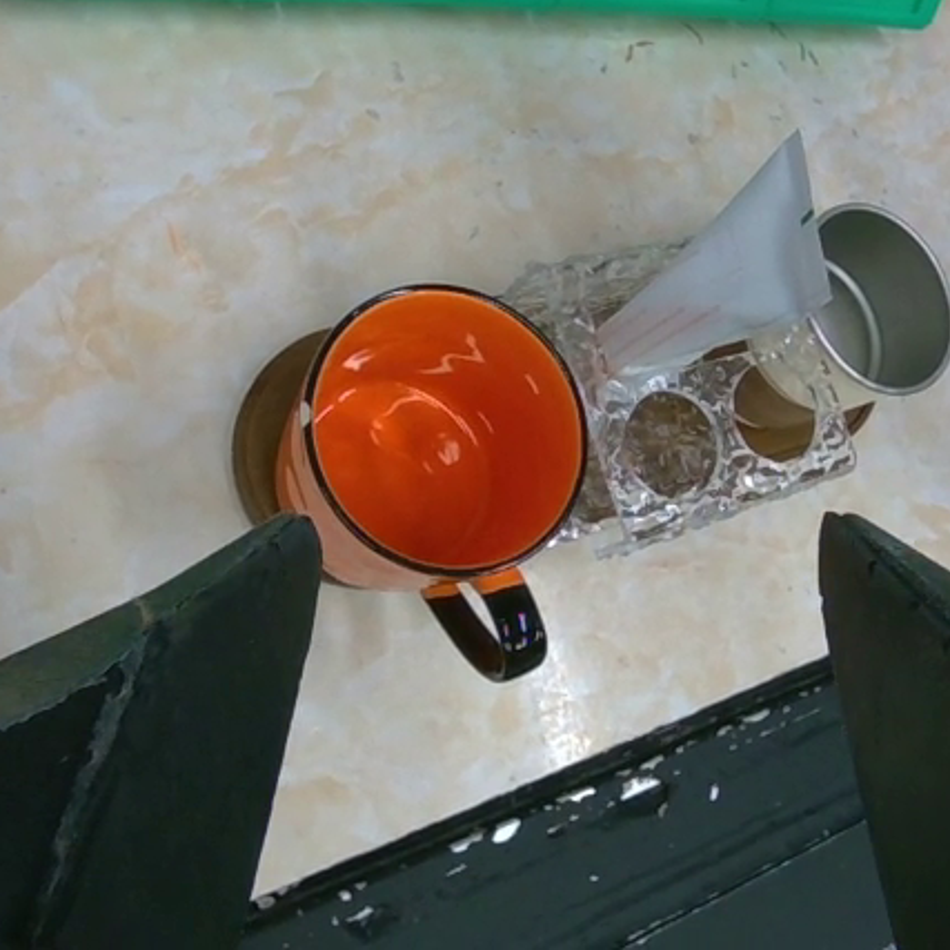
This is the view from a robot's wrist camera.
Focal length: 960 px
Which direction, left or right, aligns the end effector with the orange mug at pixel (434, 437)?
left
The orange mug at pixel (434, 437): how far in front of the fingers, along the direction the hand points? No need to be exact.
15 centimeters
